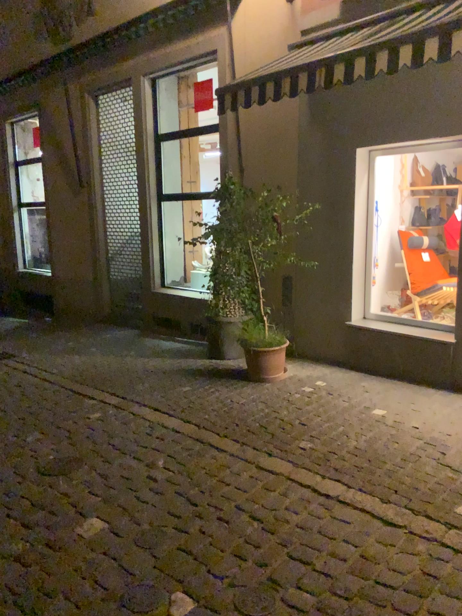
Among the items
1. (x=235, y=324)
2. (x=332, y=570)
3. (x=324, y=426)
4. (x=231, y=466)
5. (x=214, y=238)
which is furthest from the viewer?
(x=235, y=324)

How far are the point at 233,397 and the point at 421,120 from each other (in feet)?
9.75

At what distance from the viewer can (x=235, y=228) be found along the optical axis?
15.2ft

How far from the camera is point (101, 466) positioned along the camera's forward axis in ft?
11.2

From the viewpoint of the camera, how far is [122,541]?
2.62 meters

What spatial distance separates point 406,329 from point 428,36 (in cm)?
260

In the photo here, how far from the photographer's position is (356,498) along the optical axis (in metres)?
2.95

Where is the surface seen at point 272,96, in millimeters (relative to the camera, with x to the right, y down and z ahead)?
(333, -1630, 4070)

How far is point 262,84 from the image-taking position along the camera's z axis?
4.13 meters

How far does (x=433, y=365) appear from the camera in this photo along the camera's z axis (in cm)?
466

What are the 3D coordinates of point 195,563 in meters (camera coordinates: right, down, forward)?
(-0.17, 1.25, 2.44)

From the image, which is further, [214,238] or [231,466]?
[214,238]

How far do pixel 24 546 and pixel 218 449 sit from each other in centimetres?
144

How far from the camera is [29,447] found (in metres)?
3.73

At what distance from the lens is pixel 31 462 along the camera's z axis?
3.50 metres

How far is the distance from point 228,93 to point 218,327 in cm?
213

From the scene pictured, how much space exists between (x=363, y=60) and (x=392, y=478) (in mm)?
2720

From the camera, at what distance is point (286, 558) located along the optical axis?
246 cm

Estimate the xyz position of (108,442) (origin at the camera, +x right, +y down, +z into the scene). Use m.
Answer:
(-0.90, 1.05, 3.79)

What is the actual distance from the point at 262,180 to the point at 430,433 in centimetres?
274

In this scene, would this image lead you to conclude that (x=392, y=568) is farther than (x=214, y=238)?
No

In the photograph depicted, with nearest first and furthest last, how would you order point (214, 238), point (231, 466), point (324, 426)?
point (231, 466) < point (324, 426) < point (214, 238)
